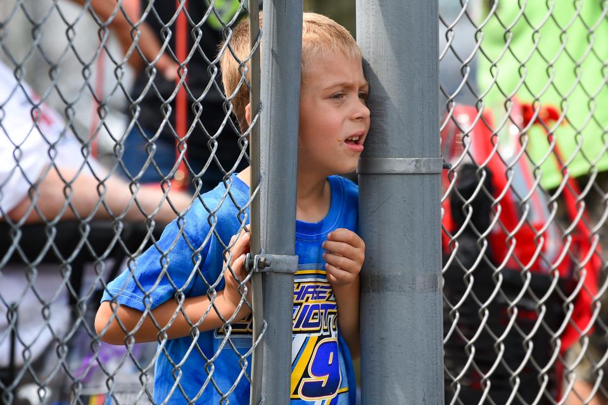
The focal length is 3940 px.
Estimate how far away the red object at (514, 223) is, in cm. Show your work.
Opposite edges: (490, 112), (562, 351)
Real span ≈ 35.7 cm
Apparent span = √((562 - 490)² + (351 - 112)²) = 250 px
Depth = focal length · real span / apparent span = 3940 · 35.7 / 250 = 562.6 cm
